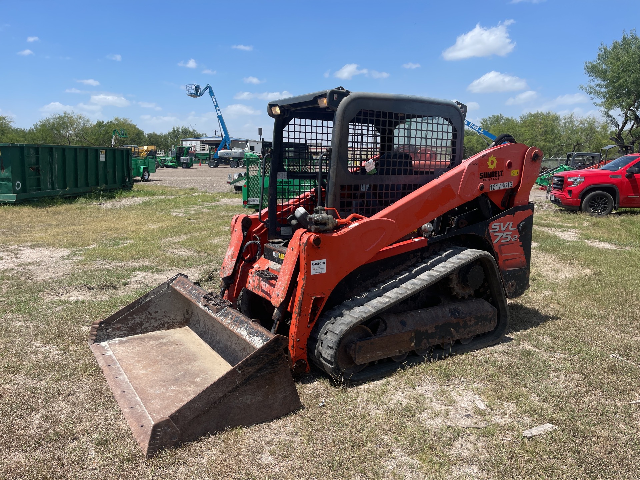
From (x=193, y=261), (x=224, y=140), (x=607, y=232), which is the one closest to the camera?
(x=193, y=261)

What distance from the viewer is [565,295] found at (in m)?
6.52

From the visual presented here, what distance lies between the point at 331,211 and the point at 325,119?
4.18 feet

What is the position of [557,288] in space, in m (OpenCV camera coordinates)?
(3.34, 0.68, 6.86)

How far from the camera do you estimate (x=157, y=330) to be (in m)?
4.83

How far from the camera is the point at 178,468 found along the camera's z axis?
2.88m

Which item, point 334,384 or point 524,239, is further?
point 524,239

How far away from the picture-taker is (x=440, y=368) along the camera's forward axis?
13.8 ft

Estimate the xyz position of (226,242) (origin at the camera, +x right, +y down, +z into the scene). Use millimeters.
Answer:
(-1895, 44, 9867)

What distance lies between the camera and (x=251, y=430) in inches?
130

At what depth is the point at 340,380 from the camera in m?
3.88

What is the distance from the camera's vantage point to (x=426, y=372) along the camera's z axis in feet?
13.5

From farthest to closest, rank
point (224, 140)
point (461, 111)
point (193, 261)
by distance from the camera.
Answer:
point (224, 140) > point (193, 261) > point (461, 111)

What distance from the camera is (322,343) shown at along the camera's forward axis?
3791 millimetres

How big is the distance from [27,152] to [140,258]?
9.59 meters

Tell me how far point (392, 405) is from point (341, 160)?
2.00 m

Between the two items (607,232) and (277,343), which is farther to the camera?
(607,232)

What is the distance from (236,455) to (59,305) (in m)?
3.96

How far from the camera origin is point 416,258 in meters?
4.63

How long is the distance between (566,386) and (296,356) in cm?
221

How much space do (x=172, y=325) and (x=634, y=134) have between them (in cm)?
3769

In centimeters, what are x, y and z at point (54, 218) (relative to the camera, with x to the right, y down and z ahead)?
(-723, -59, 1327)

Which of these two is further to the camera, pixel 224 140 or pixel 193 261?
pixel 224 140
